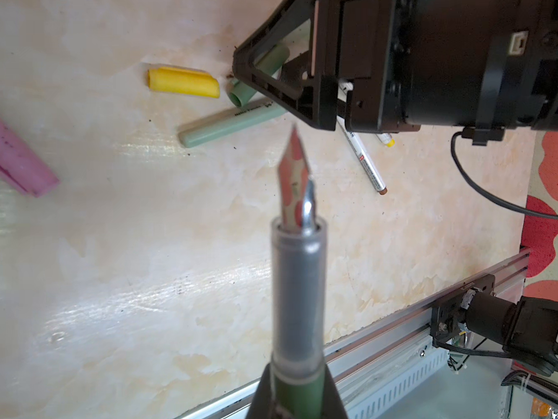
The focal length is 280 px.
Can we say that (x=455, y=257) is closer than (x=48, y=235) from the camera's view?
No

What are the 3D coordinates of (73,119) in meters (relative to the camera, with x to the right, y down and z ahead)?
(-0.111, -0.046, 0.161)

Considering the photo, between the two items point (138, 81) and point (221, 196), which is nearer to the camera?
point (138, 81)

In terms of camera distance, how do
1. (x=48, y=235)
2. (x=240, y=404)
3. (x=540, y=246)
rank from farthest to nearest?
1. (x=540, y=246)
2. (x=240, y=404)
3. (x=48, y=235)

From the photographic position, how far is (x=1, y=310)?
0.156 metres

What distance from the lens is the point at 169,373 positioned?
0.207 metres

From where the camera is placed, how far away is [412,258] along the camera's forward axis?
359mm

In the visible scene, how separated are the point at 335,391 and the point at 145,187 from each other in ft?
0.521

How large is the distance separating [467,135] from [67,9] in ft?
0.693

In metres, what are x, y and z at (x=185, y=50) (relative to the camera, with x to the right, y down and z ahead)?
(-0.059, -0.095, 0.186)

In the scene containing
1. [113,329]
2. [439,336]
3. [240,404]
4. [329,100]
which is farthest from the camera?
[439,336]

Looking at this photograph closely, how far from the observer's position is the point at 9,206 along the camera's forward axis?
0.500ft

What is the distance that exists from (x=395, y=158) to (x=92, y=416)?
0.333 m

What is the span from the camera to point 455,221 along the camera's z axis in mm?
408

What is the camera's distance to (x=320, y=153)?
25.5 cm

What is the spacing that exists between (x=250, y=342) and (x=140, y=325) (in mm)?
90

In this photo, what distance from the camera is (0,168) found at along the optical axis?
0.144 meters

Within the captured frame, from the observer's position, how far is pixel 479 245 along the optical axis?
46.5 centimetres

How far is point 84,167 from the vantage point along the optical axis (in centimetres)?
16.6

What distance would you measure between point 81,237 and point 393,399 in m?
0.409

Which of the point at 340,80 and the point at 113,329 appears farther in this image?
the point at 113,329

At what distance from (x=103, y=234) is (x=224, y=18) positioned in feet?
0.502

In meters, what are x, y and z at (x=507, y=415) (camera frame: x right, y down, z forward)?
(0.592, 0.496, 0.684)
